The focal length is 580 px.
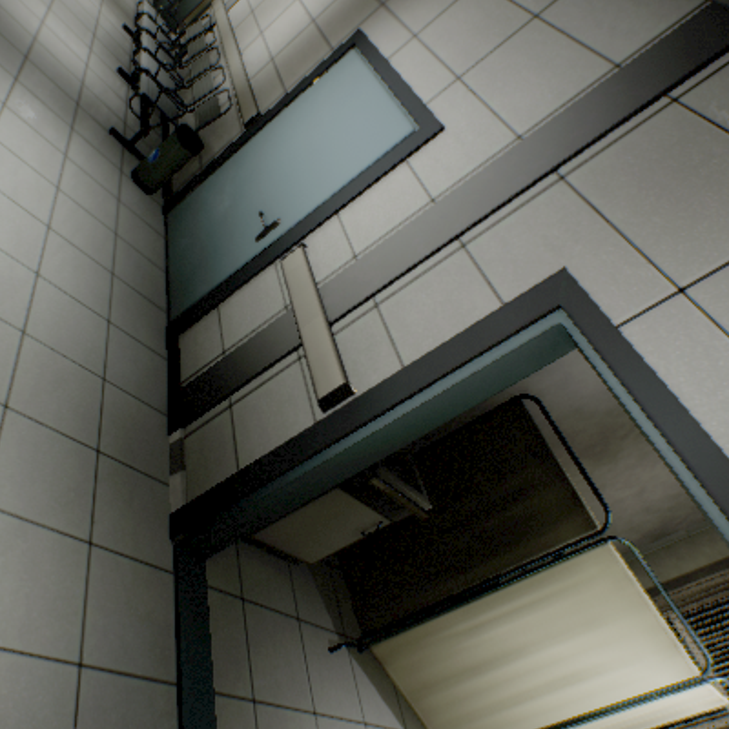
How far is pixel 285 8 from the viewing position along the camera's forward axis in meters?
5.90

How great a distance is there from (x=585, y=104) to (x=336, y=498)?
2.26 m

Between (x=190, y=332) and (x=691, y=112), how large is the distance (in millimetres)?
2854

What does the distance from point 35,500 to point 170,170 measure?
3426 millimetres

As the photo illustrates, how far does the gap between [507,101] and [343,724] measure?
348cm

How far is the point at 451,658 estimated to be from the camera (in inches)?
141

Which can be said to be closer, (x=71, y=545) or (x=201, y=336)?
(x=71, y=545)

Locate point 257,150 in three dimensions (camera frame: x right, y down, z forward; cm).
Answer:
(-87, -170, 455)

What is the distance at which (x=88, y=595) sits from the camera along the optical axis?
2.24m

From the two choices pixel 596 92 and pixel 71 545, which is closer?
pixel 71 545

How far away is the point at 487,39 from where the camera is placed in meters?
3.56

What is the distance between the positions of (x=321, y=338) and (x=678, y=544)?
16.8ft

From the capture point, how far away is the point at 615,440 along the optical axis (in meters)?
4.64

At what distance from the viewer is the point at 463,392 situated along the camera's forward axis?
2.48 meters

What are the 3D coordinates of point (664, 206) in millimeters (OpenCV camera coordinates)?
(1084, -584, 2348)

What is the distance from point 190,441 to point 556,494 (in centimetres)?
208

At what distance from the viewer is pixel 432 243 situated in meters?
2.89

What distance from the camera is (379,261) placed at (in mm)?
3035

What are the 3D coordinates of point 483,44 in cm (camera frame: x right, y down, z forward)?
(67, -187, 355)

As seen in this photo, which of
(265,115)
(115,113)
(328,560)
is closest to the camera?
(328,560)

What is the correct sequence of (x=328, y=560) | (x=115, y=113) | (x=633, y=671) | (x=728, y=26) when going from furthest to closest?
(x=115, y=113) > (x=328, y=560) > (x=633, y=671) > (x=728, y=26)

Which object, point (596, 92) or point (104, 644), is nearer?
point (104, 644)

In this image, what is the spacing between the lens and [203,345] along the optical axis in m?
3.61
